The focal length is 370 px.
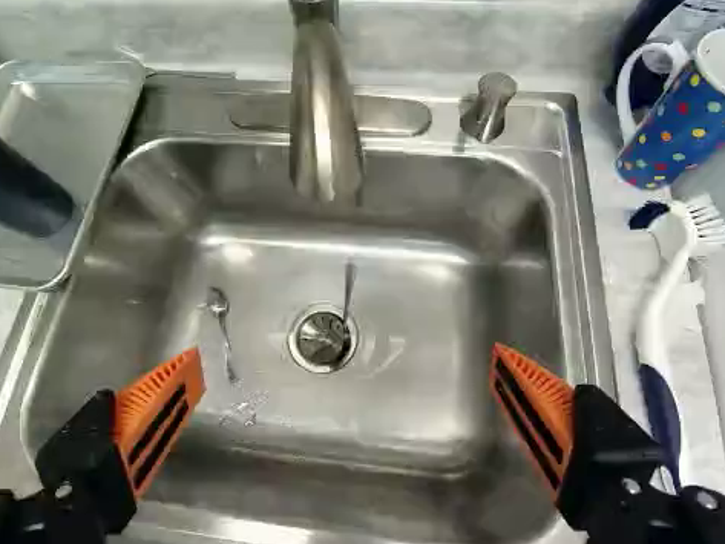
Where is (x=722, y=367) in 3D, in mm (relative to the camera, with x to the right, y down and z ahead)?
(328, 87, 345)

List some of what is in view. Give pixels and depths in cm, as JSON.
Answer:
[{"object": "white brush", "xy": [667, 290], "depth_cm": 35.6}, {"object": "faucet", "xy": [322, 120], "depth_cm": 22.3}, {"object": "steel sink", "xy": [285, 463], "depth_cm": 47.7}, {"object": "shallow metal tray", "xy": [32, 256], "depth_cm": 40.8}]

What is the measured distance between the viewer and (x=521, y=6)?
0.41 metres

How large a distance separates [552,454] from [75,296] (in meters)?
0.48

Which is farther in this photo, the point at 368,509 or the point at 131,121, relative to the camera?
the point at 131,121

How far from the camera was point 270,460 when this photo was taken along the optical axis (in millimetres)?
483

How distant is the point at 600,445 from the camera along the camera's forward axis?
0.11m

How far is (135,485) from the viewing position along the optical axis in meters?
0.12

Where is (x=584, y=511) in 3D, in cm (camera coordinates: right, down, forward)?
(6.9, 7.4, 11.6)

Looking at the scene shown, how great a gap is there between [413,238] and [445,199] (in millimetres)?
104

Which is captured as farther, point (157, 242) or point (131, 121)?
point (157, 242)

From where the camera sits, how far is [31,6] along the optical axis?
16.94 inches

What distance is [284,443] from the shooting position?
52.4cm

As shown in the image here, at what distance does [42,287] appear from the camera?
0.37 metres

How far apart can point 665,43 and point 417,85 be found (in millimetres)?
253

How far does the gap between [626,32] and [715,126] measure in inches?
5.33

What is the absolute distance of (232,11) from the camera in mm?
430

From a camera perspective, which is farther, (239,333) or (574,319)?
(239,333)
